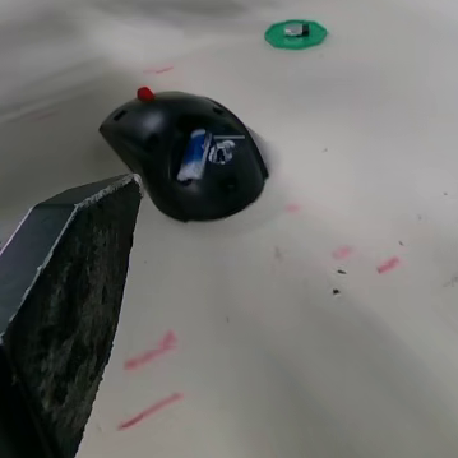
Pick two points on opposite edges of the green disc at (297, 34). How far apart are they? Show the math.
Real size ≈ 4.5 cm
Edge pixels: (265, 34), (325, 34)
Size in the image = 325 − 265 = 60 px
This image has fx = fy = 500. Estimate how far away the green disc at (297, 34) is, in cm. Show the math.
Depth = focal length × real size / size in the image = 500 × 4.5 / 60 = 37.5 cm
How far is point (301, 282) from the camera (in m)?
0.202
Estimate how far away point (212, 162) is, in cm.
23.7
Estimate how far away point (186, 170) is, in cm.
23.4
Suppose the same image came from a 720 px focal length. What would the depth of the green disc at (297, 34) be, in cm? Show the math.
Depth = focal length × real size / size in the image = 720 × 4.5 / 60 = 54.0 cm
